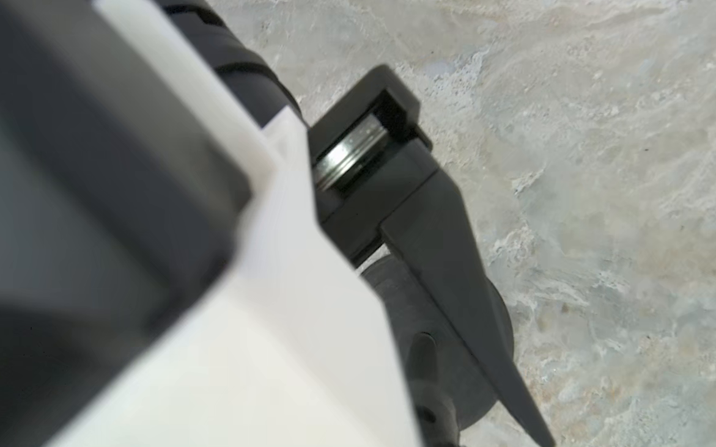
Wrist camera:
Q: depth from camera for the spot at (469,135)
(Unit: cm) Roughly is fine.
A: 27 centimetres
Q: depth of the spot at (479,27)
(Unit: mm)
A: 277 millimetres
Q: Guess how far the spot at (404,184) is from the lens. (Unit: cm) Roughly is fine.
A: 9 centimetres
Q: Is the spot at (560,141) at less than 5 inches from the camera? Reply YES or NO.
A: NO
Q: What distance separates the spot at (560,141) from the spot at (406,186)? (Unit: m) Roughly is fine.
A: 0.21 metres
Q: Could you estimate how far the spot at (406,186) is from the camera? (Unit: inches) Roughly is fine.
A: 4 inches
